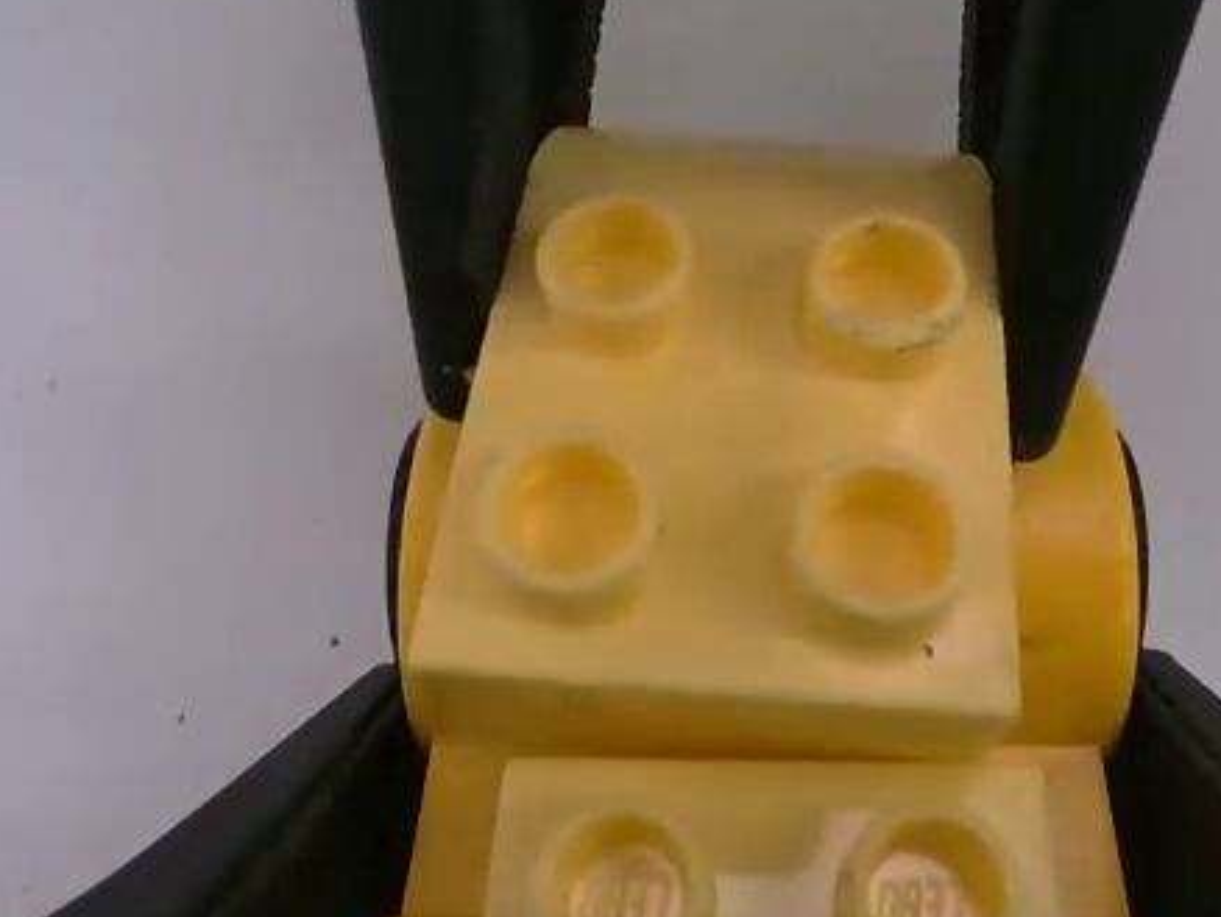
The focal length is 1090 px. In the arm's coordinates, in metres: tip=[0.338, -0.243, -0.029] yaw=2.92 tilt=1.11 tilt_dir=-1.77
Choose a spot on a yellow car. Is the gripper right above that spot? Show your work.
Yellow car: at (1071, 583)
Going straight down, the gripper lands at: (765, 723)
Offset right in the image ~ 0.023 m
Offset up in the image ~ 0.002 m
Image right, in the arm's axes = (cos(yaw), sin(yaw)) = (cos(2.92), sin(2.92)) = (-0.976, 0.220)
Image up, in the arm's axes = (-sin(yaw), cos(yaw)) = (-0.220, -0.976)
Move = offset right * image right + offset up * image up = 0.023 * (-0.976, 0.220) + 0.002 * (-0.220, -0.976) = (-0.023, 0.003) m
New position = tip + move = (0.338, -0.243) + (-0.023, 0.003) = (0.315, -0.240) m
Length of the move = sqrt((-0.023)**2 + 0.003**2) = 0.023 m
Lined up (within 0.02 m)? 0.023 >= 0.02, so no
